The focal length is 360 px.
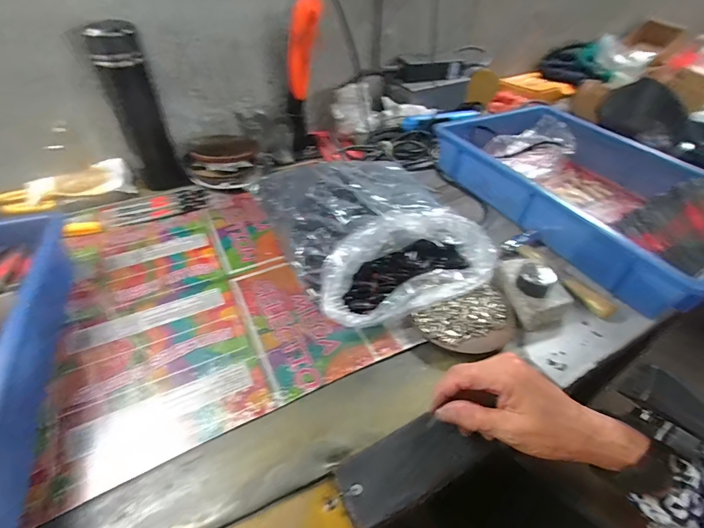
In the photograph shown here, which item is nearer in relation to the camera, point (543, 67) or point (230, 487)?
point (230, 487)

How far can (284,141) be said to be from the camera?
660mm

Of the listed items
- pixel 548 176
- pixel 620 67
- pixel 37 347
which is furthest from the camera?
pixel 620 67

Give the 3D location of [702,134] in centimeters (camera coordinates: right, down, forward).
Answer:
(72.9, -27.0, 76.4)

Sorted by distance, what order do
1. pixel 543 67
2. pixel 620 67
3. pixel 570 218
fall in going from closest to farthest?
pixel 570 218 → pixel 543 67 → pixel 620 67

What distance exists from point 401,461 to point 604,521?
0.36 meters

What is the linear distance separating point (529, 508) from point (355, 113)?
2.199 feet

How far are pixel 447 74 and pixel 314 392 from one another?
711 millimetres

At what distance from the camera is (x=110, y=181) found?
21.90 inches

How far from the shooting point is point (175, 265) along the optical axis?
1.524 ft

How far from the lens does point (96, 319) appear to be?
0.40 meters

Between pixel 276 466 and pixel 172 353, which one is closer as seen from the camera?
pixel 276 466

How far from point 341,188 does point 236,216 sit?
175mm

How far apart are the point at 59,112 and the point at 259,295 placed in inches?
16.16

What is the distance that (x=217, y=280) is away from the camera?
44.7 centimetres

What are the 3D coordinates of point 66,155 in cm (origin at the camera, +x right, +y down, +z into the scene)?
(-43.0, -16.3, 54.0)

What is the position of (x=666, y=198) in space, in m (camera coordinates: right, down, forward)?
(0.403, -0.084, 0.470)

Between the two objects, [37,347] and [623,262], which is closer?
[37,347]

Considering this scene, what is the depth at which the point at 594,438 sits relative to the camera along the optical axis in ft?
0.87

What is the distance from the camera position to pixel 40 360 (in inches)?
13.17

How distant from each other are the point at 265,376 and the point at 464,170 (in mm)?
474

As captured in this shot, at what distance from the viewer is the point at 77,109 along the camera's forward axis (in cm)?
52.3

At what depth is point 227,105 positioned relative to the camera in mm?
633
